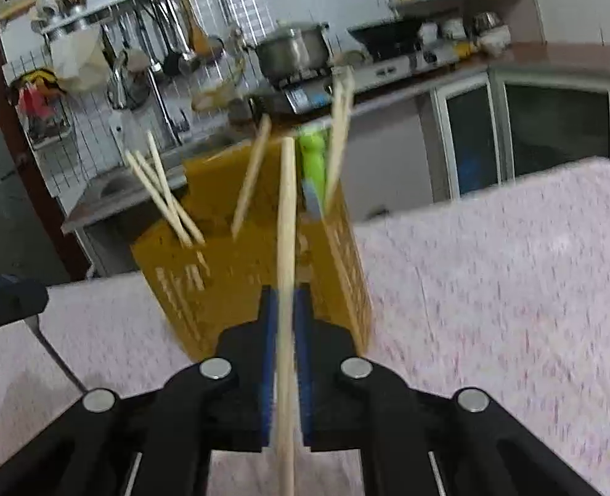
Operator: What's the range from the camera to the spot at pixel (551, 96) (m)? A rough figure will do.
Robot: Relative to the camera, the spot at pixel (551, 96) sits at a depth of 1.03 meters.
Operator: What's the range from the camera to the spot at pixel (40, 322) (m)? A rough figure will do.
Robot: Relative to the camera, the spot at pixel (40, 322) sits at a depth of 0.46 meters.
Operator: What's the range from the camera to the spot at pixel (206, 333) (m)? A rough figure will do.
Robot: Relative to the camera, the spot at pixel (206, 333) sits at a depth of 0.29 meters.
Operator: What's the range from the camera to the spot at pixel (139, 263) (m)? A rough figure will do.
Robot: Relative to the camera, the spot at pixel (139, 263) sits at a depth of 0.27 meters.
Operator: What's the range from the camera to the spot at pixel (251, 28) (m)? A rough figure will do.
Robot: Relative to the camera, the spot at pixel (251, 28) sits at a depth of 1.36 meters.
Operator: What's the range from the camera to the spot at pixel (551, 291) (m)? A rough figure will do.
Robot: Relative to the camera, the spot at pixel (551, 291) sits at a depth of 0.27 meters.
